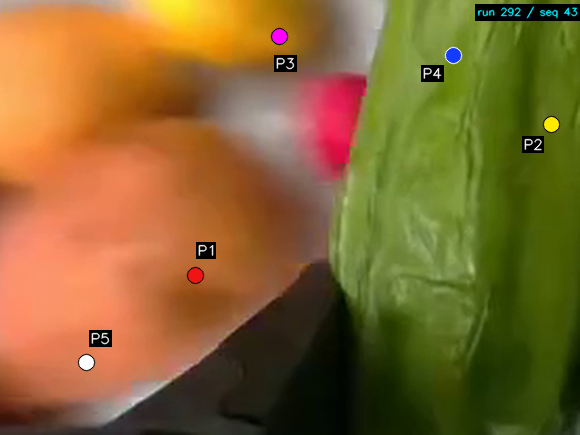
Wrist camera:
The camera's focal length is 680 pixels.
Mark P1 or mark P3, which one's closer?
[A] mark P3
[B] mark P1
B
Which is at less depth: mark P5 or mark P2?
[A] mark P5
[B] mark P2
B
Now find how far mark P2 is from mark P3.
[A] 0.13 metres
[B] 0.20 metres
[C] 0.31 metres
A
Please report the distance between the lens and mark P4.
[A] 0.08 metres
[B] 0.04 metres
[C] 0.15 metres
A
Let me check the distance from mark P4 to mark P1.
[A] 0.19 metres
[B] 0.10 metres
B
